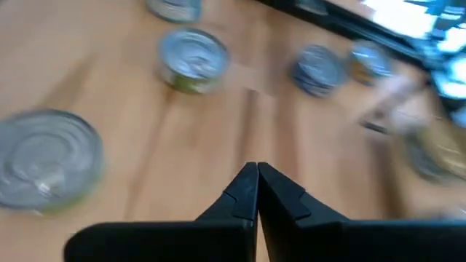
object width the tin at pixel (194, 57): 8.0cm
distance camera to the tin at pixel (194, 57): 28.3cm
